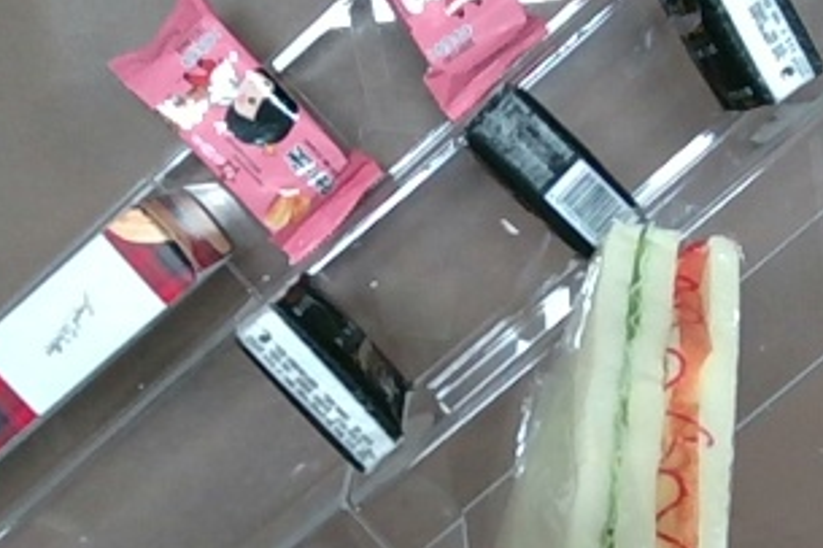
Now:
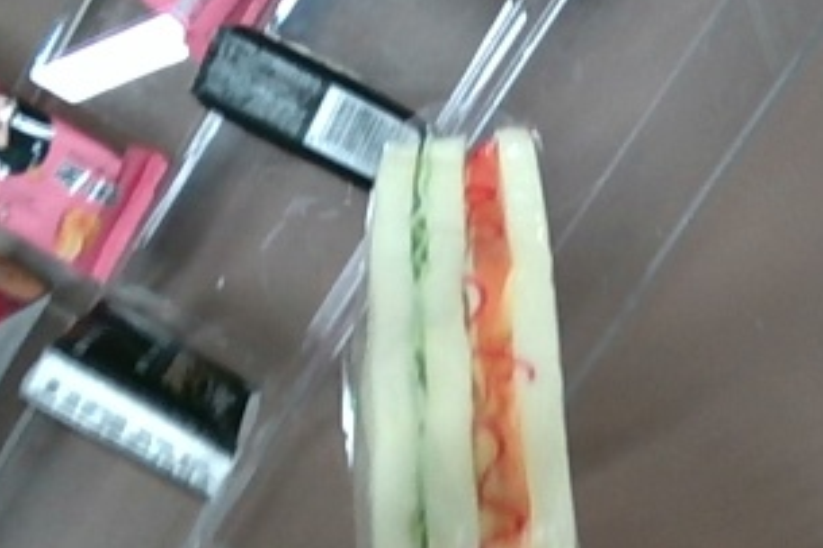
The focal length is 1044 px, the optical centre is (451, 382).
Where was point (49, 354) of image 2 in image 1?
[269, 311]
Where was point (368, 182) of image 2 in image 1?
[589, 246]
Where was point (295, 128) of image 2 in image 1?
[540, 184]
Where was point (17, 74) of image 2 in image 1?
[264, 57]
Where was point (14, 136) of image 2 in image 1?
[264, 113]
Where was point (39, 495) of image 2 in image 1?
[152, 425]
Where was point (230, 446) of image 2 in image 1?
[396, 430]
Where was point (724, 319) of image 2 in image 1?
[796, 439]
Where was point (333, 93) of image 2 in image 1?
[579, 165]
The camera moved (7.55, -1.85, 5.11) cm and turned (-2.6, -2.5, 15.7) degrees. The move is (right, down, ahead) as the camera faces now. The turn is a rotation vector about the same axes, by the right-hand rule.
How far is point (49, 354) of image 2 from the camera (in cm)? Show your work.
In image 1: (269, 311)
Lens distortion: small
Corrected for the turn = (269, 311) rotated by (2.6, 2.5, -15.7) degrees = (296, 310)
Parallax in x = 296 - 49 = 247 px
Pixels from centre = 296 - 451 = -155 px
Depth = (focal length * move right - pixels from centre * move ahead) / parallax = (1044 * 7.55 - (-155) * 5.11) / 247 = (7882.2 - (-792.05)) / 247 = 8674.25 / 247 = 35.1 cm
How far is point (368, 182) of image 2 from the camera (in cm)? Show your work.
In image 1: (589, 246)
Lens distortion: small
Corrected for the turn = (589, 246) rotated by (2.6, 2.5, -15.7) degrees = (587, 158)
Parallax in x = 587 - 368 = 219 px
Pixels from centre = 587 - 451 = 136 px
Depth = (focal length * move right - pixels from centre * move ahead) / parallax = (1044 * 7.55 - 136 * 5.11) / 219 = (7882.2 - 694.96) / 219 = 7187.24 / 219 = 32.8 cm
